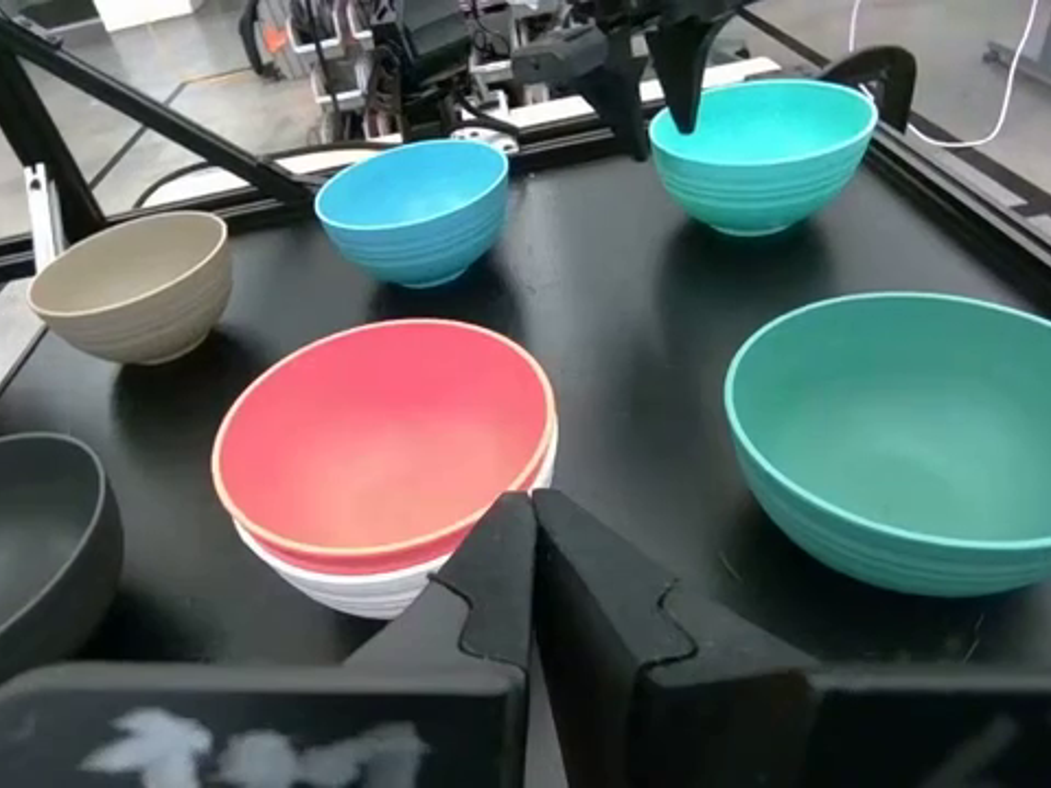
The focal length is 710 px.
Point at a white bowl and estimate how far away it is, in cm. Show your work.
Pixel: (160, 261)
Edge pixels: (31, 287), (231, 287)
Size in pixels = 231 - 31 = 200 px
Actual size: about 15.2 cm
Depth = focal length * actual size / size in pixels = 710 * 15.2 / 200 = 54.0 cm
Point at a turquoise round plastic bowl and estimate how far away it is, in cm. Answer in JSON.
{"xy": [944, 425], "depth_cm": 33.2}
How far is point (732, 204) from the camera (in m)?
0.49
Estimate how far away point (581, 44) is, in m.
0.42
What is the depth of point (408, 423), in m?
0.38
